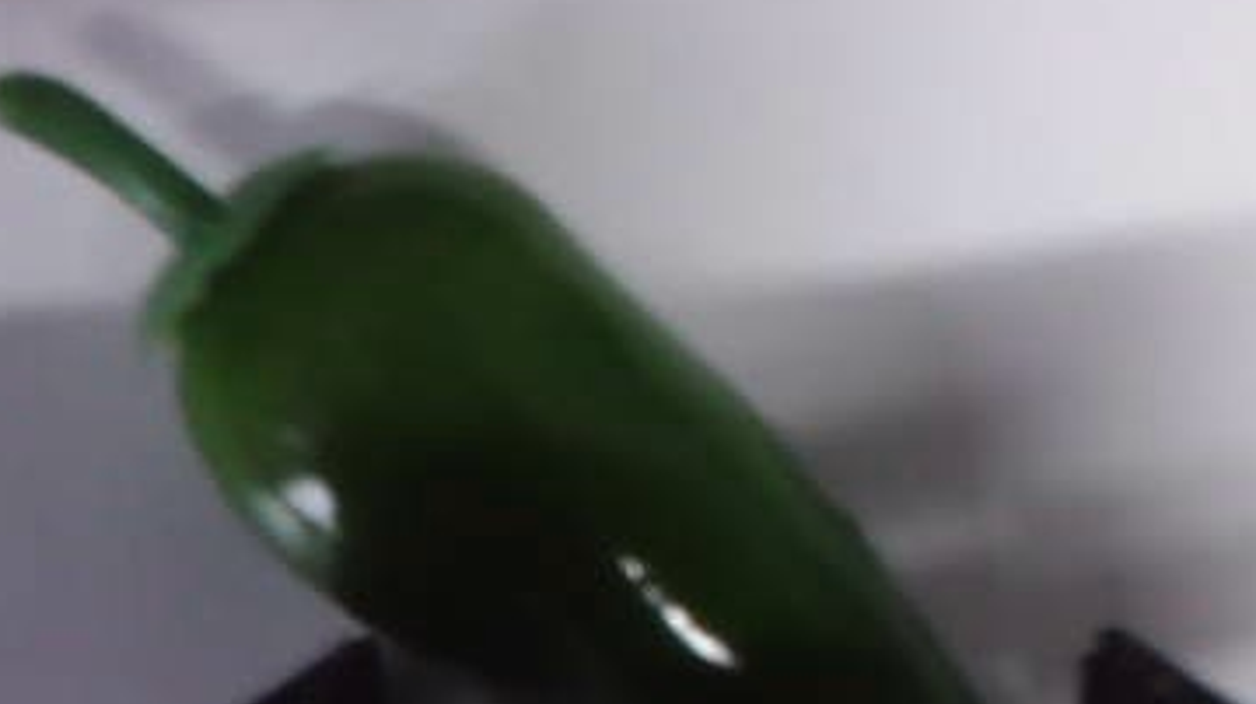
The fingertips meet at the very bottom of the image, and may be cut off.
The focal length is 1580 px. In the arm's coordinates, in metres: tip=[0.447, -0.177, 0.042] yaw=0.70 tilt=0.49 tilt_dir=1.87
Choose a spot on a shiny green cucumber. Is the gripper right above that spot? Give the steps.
Shiny green cucumber: pixel (607, 583)
Going straight down, the gripper lands at: (732, 691)
Error right in the picture: about -0.011 m
Error up in the picture: about 0.010 m
Picture right, in the arm's axes = (cos(yaw), sin(yaw)) = (cos(0.70), sin(0.70)) = (0.765, 0.644)
Picture up, in the arm's axes = (-sin(yaw), cos(yaw)) = (-0.644, 0.765)
Move = error right * picture right + error up * picture up = -0.011 * (0.765, 0.644) + 0.010 * (-0.644, 0.765) = (-0.015, 0.001) m
Goal = tip + move = (0.447, -0.177) + (-0.015, 0.001) = (0.432, -0.176) m
Length of the move = sqrt((-0.015)^2 + 0.001^2) = 0.015 m
Lined up (within 0.02 m)? 0.015 < 0.02, so yes
